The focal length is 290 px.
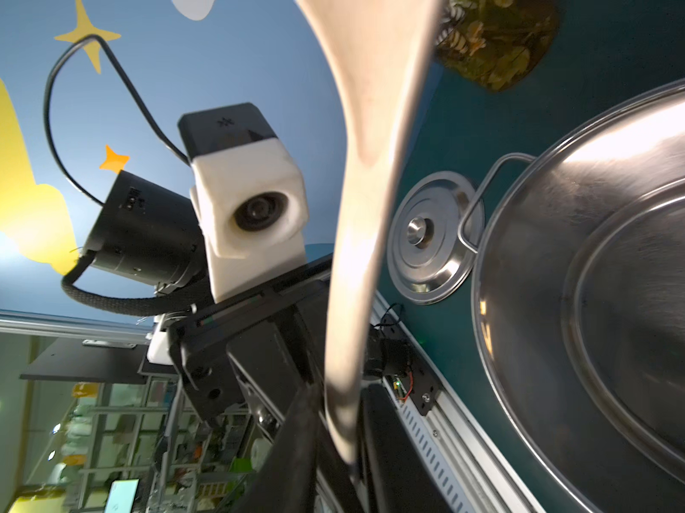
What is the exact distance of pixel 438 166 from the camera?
612 mm

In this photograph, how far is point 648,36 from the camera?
33.7 centimetres

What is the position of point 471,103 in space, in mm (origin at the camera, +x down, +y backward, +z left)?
(-282, -566, -253)

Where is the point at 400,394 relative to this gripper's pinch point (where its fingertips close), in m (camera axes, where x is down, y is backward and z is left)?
(0.197, -0.466, -0.107)

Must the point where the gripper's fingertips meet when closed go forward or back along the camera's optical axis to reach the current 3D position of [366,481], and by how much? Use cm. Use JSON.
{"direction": "back", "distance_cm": 2.5}

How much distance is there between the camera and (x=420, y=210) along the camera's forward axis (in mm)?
611

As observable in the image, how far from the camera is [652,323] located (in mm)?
295

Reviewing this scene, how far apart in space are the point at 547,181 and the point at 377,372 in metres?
0.392

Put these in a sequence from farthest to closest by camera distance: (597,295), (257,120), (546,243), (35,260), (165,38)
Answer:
1. (35,260)
2. (165,38)
3. (597,295)
4. (546,243)
5. (257,120)

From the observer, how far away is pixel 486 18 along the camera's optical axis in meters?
0.414

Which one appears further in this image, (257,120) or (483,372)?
(483,372)

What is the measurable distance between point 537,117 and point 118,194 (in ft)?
1.750

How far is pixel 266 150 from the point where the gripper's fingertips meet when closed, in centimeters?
8.9

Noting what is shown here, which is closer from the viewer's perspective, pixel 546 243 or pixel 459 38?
pixel 546 243

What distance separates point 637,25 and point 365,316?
1.716 ft

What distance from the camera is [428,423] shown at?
505mm

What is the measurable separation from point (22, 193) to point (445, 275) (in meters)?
0.834

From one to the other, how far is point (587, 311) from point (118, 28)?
2.687 ft

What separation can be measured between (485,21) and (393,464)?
54.3cm

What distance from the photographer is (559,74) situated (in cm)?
42.2

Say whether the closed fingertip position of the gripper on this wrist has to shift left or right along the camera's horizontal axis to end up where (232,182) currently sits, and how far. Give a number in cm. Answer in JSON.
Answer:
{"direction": "left", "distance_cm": 3.9}

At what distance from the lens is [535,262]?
310 mm

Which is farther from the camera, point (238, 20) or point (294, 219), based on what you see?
point (238, 20)

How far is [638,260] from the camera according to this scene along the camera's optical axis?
0.313 m

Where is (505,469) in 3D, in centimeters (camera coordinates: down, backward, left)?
(25.6, -38.9, -21.0)

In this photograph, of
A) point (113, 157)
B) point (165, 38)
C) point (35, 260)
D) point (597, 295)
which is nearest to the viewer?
point (597, 295)

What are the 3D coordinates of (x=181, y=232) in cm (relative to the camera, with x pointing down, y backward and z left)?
(-1.4, -17.5, 10.1)
